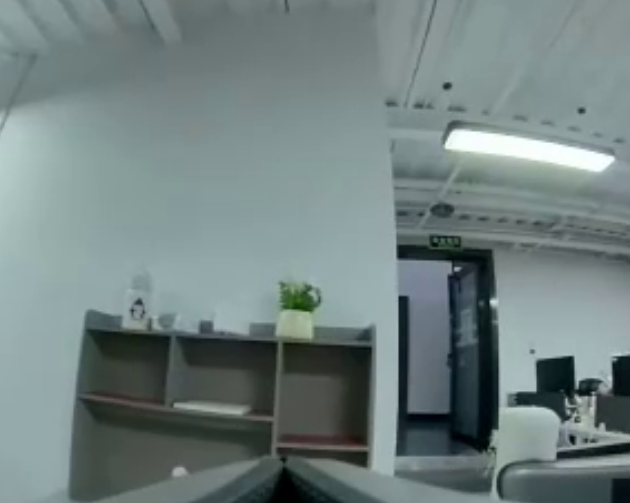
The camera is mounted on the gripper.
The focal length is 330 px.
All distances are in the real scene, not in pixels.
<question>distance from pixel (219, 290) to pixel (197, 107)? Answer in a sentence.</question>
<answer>Measured in 3D, the distance from pixel (219, 290) to pixel (197, 107) is 2.6 feet.</answer>
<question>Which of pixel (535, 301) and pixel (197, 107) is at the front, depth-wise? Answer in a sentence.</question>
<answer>For pixel (535, 301) versus pixel (197, 107), closer to the camera is pixel (197, 107).</answer>
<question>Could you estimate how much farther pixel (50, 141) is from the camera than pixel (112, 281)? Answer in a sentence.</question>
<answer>The camera's distance to pixel (50, 141) is greater than its distance to pixel (112, 281) by 0.8 feet.</answer>
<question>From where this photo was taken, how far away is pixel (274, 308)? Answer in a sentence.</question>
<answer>From where the picture was taken, pixel (274, 308) is about 3.3 feet away.</answer>
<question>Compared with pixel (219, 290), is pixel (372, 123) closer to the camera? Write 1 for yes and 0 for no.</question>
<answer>0</answer>
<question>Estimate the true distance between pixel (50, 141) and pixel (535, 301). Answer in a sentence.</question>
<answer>Going straight from pixel (50, 141) to pixel (535, 301) covers 14.1 feet.</answer>
